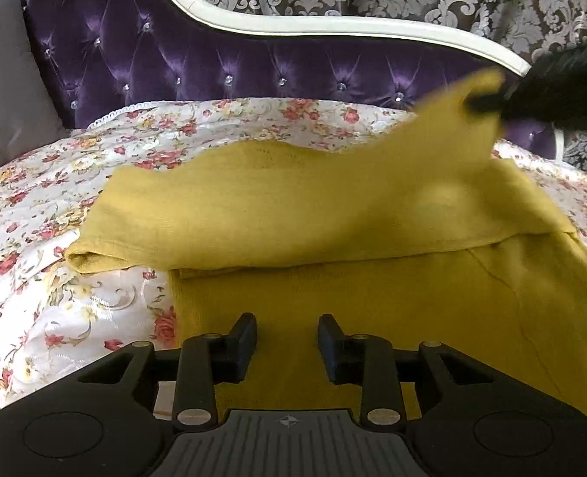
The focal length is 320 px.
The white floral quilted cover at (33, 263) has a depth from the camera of 17.2 centimeters.
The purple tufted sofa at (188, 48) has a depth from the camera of 46.8 centimeters.
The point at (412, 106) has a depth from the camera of 47.8 centimeters.
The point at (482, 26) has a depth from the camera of 43.9 centimeters.
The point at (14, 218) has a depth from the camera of 21.5 centimeters.
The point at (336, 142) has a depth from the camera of 37.1 centimeters.
